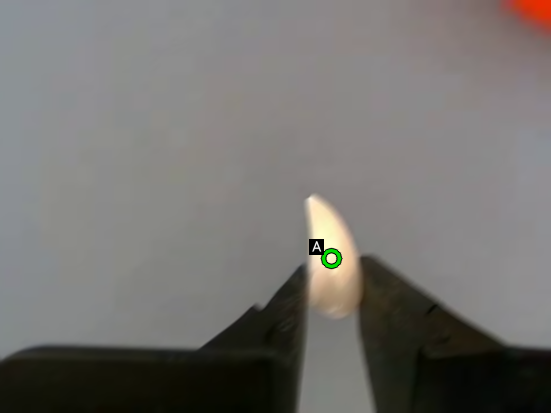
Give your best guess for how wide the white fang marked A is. 0.5 in.
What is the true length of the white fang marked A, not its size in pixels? 1.2 in.
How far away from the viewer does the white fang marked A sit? 4.3 in.
